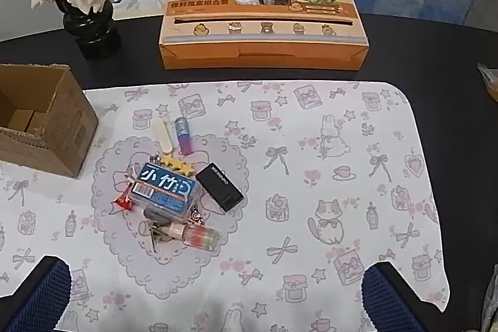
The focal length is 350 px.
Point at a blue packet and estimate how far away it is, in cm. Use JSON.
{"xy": [163, 190], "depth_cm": 45.0}
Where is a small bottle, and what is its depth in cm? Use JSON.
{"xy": [199, 237], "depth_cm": 44.7}
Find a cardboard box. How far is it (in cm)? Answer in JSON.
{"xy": [30, 115], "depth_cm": 56.4}
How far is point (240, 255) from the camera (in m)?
0.450
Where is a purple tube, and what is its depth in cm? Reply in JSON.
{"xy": [183, 136], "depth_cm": 51.2}
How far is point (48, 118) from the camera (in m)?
0.404
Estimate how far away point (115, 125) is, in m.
0.547
